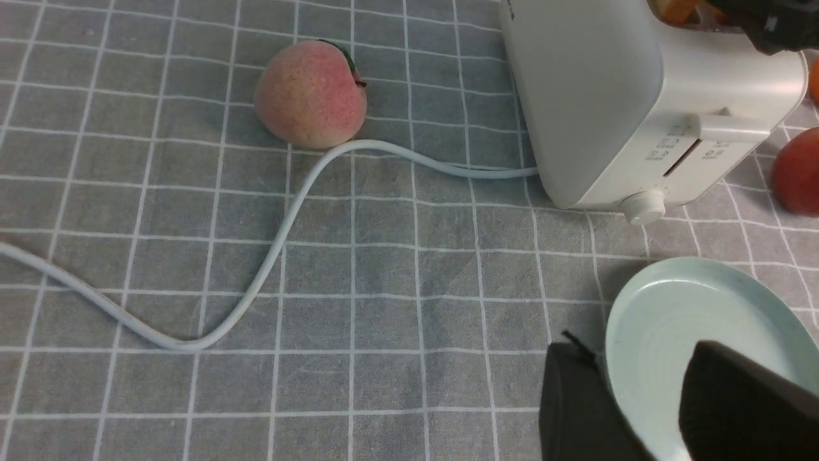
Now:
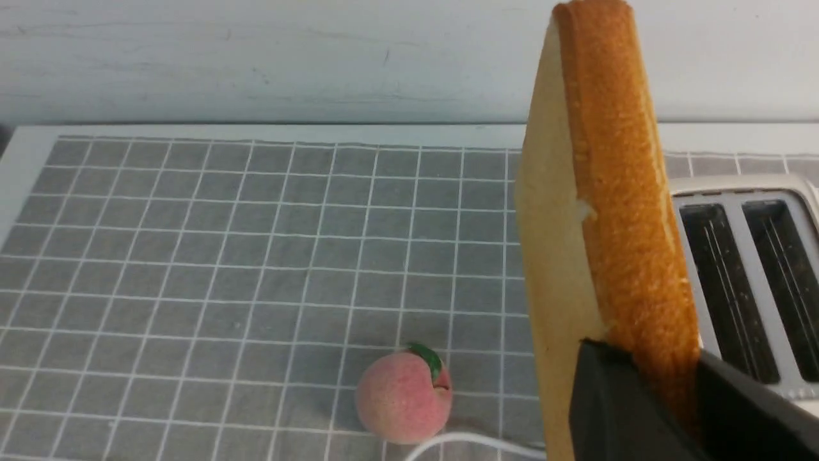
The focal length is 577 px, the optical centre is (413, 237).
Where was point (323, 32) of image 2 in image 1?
out of view
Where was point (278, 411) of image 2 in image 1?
[154, 122]
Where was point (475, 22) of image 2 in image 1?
out of view
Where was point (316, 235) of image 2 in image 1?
out of view
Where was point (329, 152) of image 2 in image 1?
out of view
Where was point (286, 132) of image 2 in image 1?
out of view
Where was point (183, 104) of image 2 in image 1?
out of view
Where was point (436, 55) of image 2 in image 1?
out of view
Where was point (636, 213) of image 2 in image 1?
out of view
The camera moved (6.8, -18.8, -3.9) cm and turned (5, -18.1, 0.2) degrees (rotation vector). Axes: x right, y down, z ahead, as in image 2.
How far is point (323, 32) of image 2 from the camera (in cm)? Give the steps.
In image 1: out of view, so can't triangulate
Estimated depth ≈ 54.0 cm
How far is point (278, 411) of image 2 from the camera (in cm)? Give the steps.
In image 1: (154, 122)
Lens distortion: small
With the camera's turn undone = (154, 122) rotated by (-5, 18.1, -0.2) degrees = (353, 182)
Disparity in y = 182 - 411 = -229 px
Pixels from centre = 182 - 237 = -55 px
Depth = (focal length * move down - pixels from centre * move ahead) / disparity = (577 * (-18.8) - (-55) * (-3.9)) / (-229) = (-10847.6 - 214.5) / (-229) = -11062.1 / (-229) = 48.3 cm
